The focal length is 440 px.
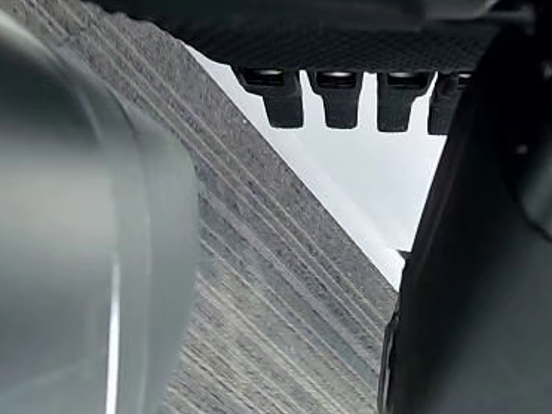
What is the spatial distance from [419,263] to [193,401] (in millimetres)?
573

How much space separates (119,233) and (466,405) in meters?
0.09

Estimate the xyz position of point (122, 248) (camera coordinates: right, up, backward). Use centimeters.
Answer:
(-3.4, -0.9, -11.3)

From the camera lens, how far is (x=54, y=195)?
0.329 ft

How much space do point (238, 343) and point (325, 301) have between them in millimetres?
124

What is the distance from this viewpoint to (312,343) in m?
0.61

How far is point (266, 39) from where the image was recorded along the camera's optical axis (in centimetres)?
8.2

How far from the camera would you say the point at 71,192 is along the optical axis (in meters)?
0.10

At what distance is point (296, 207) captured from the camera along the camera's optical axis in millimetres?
594

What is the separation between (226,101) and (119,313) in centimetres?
48.4

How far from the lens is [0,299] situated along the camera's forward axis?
0.293 feet

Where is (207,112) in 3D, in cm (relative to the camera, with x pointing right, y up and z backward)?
(-8.0, 11.7, -56.4)

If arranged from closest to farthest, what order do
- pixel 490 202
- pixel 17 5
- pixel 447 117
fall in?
1. pixel 490 202
2. pixel 447 117
3. pixel 17 5

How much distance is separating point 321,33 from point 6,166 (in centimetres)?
6.4

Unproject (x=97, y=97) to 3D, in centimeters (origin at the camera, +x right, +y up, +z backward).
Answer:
(-4.5, 2.9, -12.8)

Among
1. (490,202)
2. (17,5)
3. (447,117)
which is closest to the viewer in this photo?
(490,202)

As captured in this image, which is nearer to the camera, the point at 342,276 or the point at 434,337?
the point at 434,337

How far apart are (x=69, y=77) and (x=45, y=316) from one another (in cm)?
6.0

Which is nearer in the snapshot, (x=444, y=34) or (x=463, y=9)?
(x=463, y=9)

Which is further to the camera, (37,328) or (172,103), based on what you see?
(172,103)

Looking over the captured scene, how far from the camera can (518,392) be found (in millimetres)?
55

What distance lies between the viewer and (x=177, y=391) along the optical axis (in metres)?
0.57

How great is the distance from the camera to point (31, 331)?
9.4cm
